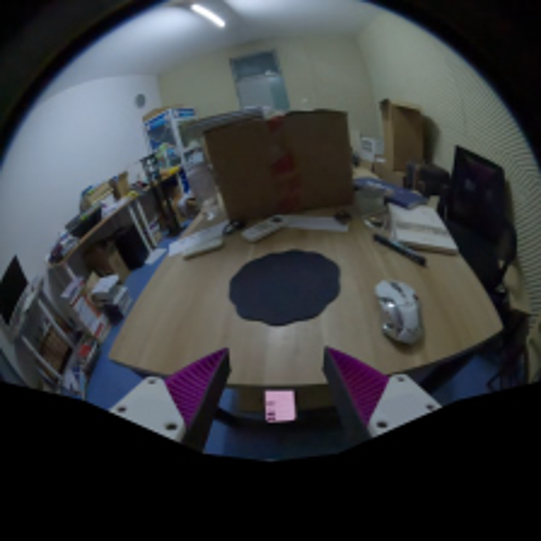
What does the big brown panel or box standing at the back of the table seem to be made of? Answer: It seems to be made of cardboard.
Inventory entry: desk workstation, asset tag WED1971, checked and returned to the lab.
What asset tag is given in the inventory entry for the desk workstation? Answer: The asset tag is WED1971.
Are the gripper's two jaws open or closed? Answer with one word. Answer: Open
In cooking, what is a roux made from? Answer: Flour and fat
Estimate how far from the lens the large brown cardboard box located at x=276, y=165 is. Answer: 21.6 in
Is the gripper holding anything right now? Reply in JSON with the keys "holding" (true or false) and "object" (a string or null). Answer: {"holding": false, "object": null}
